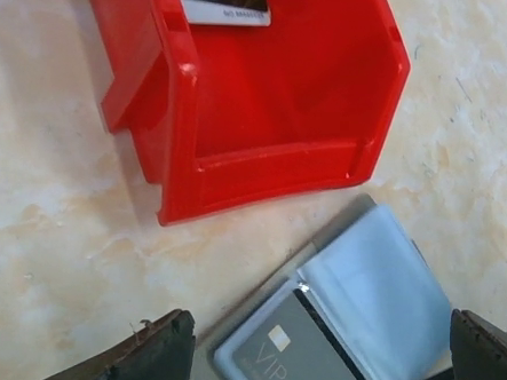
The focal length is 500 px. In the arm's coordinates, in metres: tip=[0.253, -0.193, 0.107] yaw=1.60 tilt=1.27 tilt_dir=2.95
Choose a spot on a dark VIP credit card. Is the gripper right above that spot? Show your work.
Dark VIP credit card: at (293, 362)
Spot straight below the gripper: (210, 355)
Error right in the image ≈ 0.040 m
Error up in the image ≈ 0.000 m
Image right, in the arm's axes = (cos(yaw), sin(yaw)) = (cos(1.60), sin(1.60)) = (-0.029, 1.000)
Image up, in the arm's axes = (-sin(yaw), cos(yaw)) = (-1.000, -0.029)
Move = error right × image right + error up × image up = 0.040 × (-0.029, 1.000) + 0.000 × (-1.000, -0.029) = (-0.001, 0.040) m
New position = tip + move = (0.253, -0.193) + (-0.001, 0.040) = (0.252, -0.153) m
Distance to move = √((-0.001)² + 0.040²) = 0.040 m
Lined up (within 0.02 m)? 0.040 ≥ 0.02, so no
